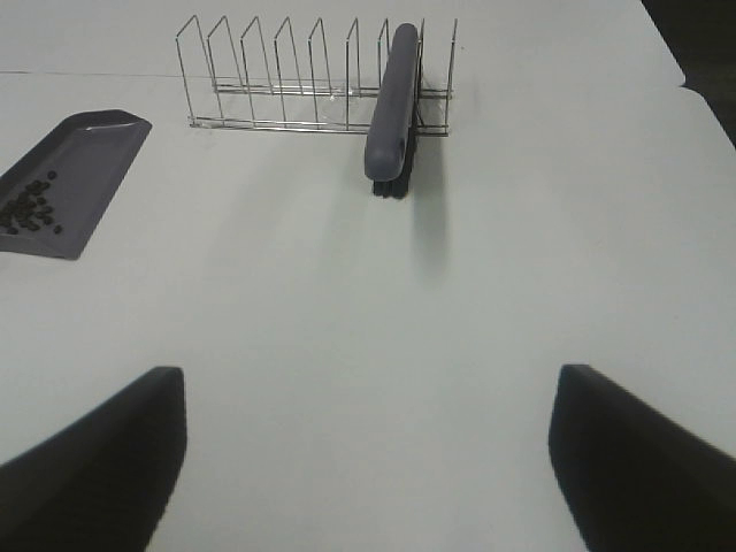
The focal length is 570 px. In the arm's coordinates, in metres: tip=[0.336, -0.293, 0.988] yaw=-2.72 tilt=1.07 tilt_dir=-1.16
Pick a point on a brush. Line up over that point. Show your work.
Brush: at (391, 104)
Going straight down, the gripper lands: below the image
Error right in the image ≈ 0.028 m
Error up in the image ≈ 0.333 m
Image right, in the arm's axes = (cos(yaw), sin(yaw)) = (cos(-2.72), sin(-2.72)) = (-0.912, -0.409)
Image up, in the arm's axes = (-sin(yaw), cos(yaw)) = (0.409, -0.912)
Move = error right × image right + error up × image up = 0.028 × (-0.912, -0.409) + 0.333 × (0.409, -0.912) = (0.111, -0.315) m
New position = tip + move = (0.336, -0.293) + (0.111, -0.315) = (0.447, -0.608) m
Length of the move = √(0.111² + (-0.315)²) = 0.334 m
Lined up before the move (within 0.02 m)? 0.334 ≥ 0.02, so no
